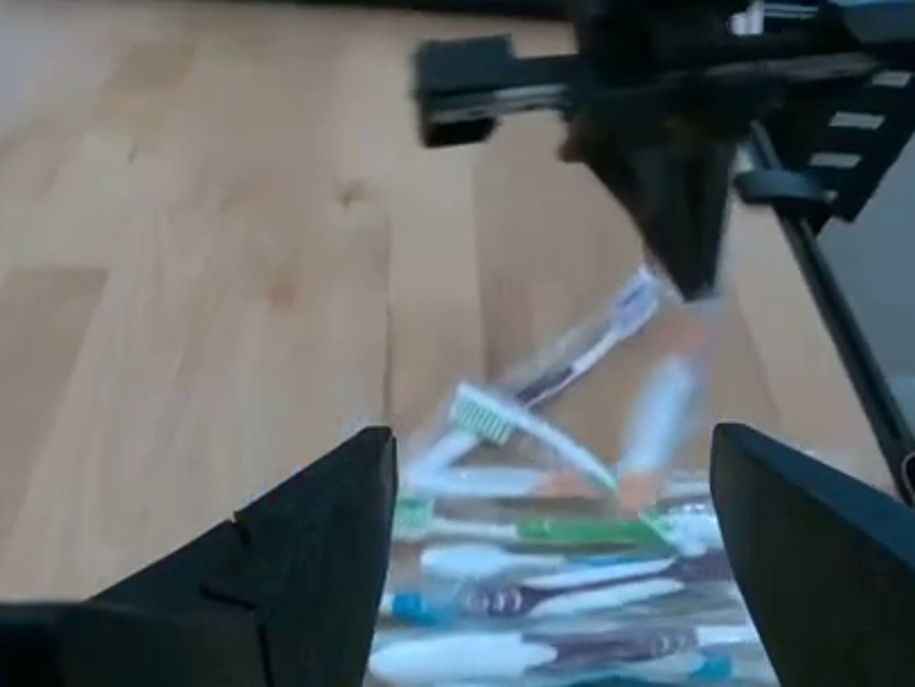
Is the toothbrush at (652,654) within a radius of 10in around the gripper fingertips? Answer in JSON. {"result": true}
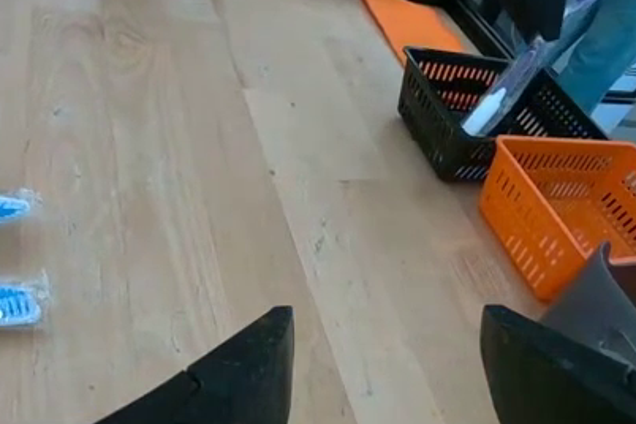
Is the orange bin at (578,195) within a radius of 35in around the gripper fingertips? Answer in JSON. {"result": true}
